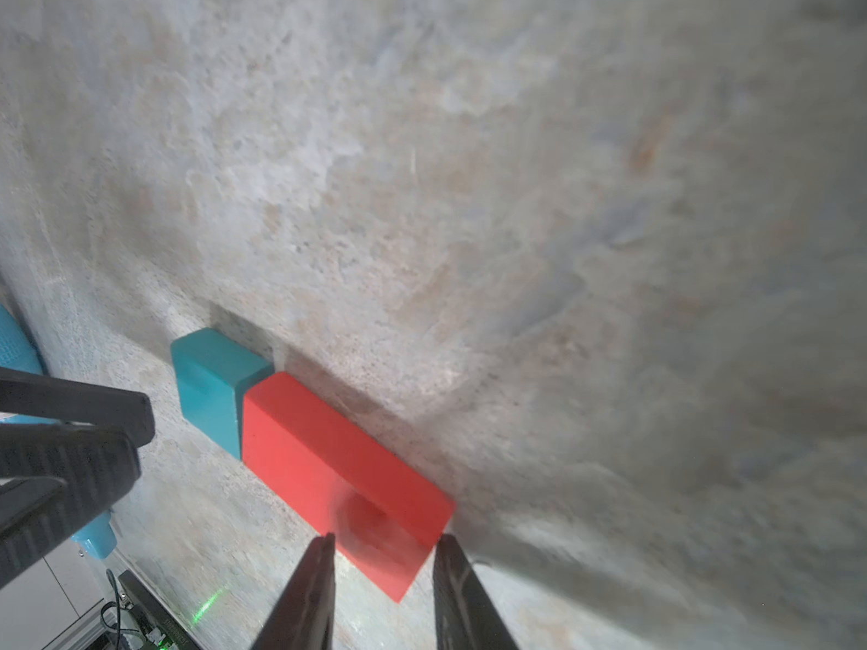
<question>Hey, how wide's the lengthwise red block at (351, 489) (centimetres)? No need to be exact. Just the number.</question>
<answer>3</answer>
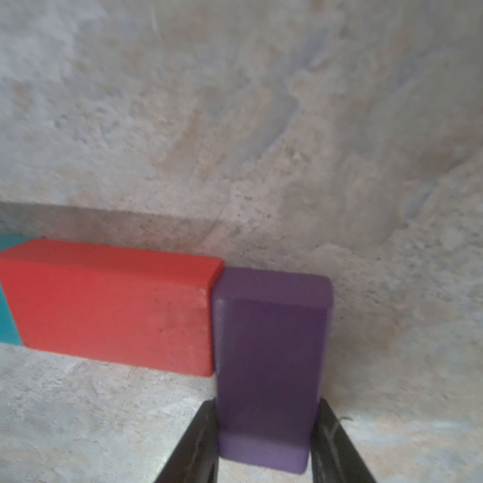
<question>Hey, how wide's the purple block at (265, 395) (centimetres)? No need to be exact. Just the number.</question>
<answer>3</answer>
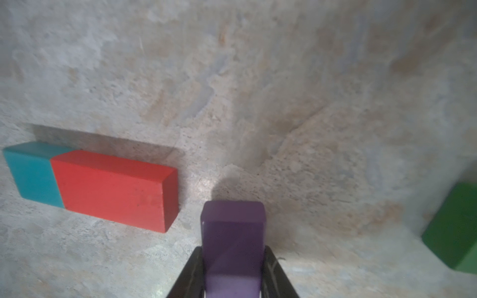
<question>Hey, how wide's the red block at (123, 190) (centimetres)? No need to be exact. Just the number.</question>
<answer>3</answer>
